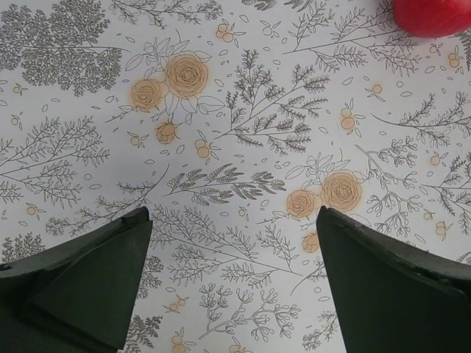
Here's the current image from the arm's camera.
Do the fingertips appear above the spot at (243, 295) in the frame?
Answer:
yes
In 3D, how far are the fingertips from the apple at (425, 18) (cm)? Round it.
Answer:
22
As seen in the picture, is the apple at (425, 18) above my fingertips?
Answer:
yes
